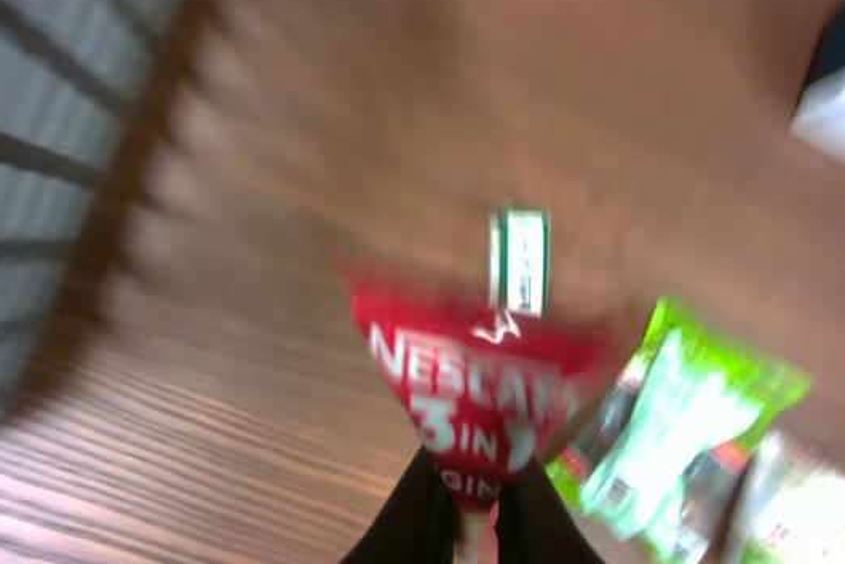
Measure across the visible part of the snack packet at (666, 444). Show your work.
Physical span ≈ 15.5 cm
Edges: (613, 529), (730, 343)
Apparent span = √((730 − 613)² + (529 − 343)²) = 220 px
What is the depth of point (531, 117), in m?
0.357
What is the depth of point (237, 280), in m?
0.310
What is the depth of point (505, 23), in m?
0.350
